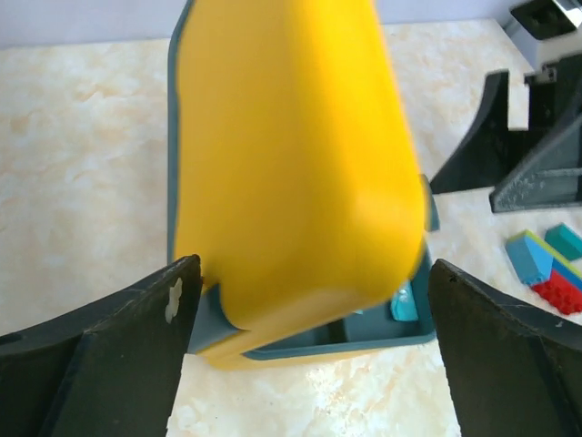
For my depth test, please say which of pixel 158,84 and pixel 577,269 is the farther object. -> pixel 577,269
Quick one: pixel 65,326 nearer the lens than pixel 554,93? -> yes
Could you figure out which of pixel 189,399 and pixel 531,167 is farther away? -> pixel 189,399
Determine the distance from pixel 189,399 to pixel 65,326. Roughly is fine. -> 26 cm
